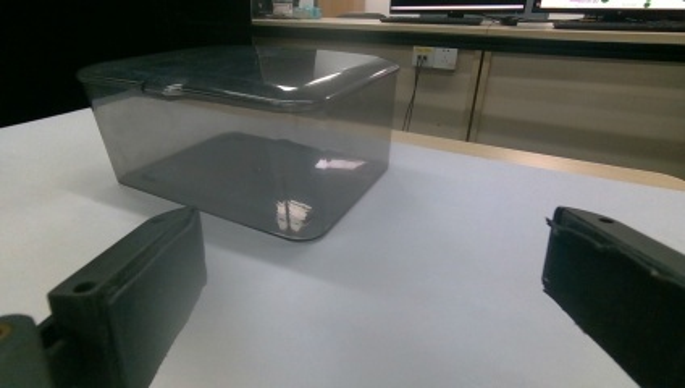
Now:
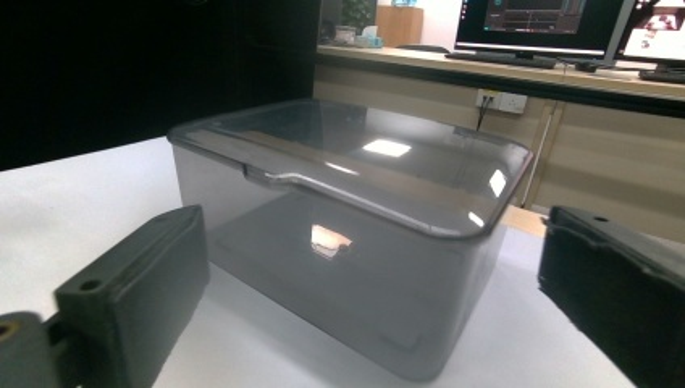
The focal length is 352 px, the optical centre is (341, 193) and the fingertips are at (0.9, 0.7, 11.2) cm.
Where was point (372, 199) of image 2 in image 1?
[240, 90]
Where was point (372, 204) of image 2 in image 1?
[239, 93]
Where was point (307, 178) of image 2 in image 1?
[193, 85]
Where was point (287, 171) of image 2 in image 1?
[177, 82]
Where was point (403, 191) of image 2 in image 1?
[263, 81]
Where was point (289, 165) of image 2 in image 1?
[180, 78]
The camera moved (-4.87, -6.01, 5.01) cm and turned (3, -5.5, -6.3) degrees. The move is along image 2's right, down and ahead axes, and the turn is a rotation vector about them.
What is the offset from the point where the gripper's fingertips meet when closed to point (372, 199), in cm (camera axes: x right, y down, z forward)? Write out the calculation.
In image 1: (240, 90)
Lens distortion: small
Corrected for the turn = (240, 90) rotated by (-3, 5.5, 6.3) degrees = (287, 103)
Shift in y = 103 - 199 = -96 px
Pixels from centre = 103 - 193 = -90 px
Depth = (focal length * move down - pixels from centre * move ahead) / shift = (352 * (-6.01) - (-90) * 5.01) / (-96) = (-2115.52 - (-450.9)) / (-96) = -1664.62 / (-96) = 17.3 cm
Right of the camera = (x - centre x) * depth / focal length = (372 - 341) * 17.3 / 352 = 1.5 cm
Down from the camera = (y - centre y) * depth / focal length = (199 - 193) * 17.3 / 352 = 0.3 cm
Offset = (right, down, depth) - fingertips = (1.5, 0.3, 17.3) - (0.9, 0.7, 11.2) = (0.6, -0.4, 6.1) cm
Would closing now pinch that exact spot? no
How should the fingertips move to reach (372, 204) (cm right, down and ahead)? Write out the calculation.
In image 1: (239, 93)
Lens distortion: small
Corrected for the turn = (239, 93) rotated by (-3, 5.5, 6.3) degrees = (286, 106)
Shift in y = 106 - 204 = -98 px
Pixels from centre = 106 - 193 = -87 px
Depth = (focal length * move down - pixels from centre * move ahead) / shift = (352 * (-6.01) - (-87) * 5.01) / (-98) = (-2115.52 - (-435.87)) / (-98) = -1679.65 / (-98) = 17.1 cm
Right of the camera = (x - centre x) * depth / focal length = (372 - 341) * 17.1 / 352 = 1.5 cm
Down from the camera = (y - centre y) * depth / focal length = (204 - 193) * 17.1 / 352 = 0.5 cm
Offset = (right, down, depth) - fingertips = (1.5, 0.5, 17.1) - (0.9, 0.7, 11.2) = (0.6, -0.2, 5.9) cm
Would closing now pinch that exact spot? no
